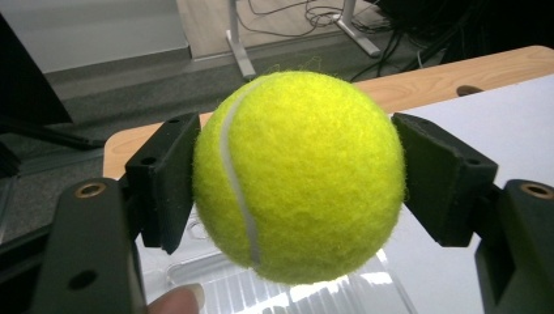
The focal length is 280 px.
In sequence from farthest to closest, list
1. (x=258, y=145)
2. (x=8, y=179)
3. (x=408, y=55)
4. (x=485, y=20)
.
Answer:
1. (x=408, y=55)
2. (x=485, y=20)
3. (x=8, y=179)
4. (x=258, y=145)

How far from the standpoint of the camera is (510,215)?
0.217 feet

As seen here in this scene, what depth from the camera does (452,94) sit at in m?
0.457

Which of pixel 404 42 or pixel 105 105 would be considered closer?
pixel 105 105

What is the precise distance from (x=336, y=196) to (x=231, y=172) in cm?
3.0

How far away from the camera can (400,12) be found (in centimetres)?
181.2

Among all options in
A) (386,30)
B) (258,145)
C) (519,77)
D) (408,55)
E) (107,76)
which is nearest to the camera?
(258,145)

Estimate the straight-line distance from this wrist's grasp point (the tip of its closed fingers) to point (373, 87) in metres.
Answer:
0.405

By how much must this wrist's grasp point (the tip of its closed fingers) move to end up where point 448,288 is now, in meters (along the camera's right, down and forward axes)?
(0.143, 0.117, 0.134)

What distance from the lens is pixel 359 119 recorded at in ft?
0.277

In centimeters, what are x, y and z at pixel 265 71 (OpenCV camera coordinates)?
(-6.5, -49.9, 164.9)

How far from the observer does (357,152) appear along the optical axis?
80 millimetres

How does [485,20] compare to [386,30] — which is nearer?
[485,20]

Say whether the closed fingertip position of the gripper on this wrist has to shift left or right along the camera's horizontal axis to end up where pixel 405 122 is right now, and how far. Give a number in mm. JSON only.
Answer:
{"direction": "right", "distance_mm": 41}

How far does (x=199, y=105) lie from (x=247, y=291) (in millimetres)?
1320

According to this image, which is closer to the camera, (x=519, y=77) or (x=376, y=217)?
(x=376, y=217)

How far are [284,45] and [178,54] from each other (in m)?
0.665

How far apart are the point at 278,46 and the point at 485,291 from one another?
1.915 m

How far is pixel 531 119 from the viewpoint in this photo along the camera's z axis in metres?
0.385

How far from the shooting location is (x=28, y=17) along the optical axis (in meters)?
1.351

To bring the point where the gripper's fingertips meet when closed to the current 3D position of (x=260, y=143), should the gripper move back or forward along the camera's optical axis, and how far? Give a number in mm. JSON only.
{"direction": "back", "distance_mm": 28}

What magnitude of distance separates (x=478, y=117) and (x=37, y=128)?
1.354 meters

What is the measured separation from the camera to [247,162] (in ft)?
0.263

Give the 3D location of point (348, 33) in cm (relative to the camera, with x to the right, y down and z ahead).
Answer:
(48.3, -84.2, 192.1)

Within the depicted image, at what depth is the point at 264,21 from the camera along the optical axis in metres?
2.049

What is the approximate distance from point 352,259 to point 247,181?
39 mm

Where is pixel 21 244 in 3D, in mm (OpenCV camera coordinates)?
(-61, 21, 67)
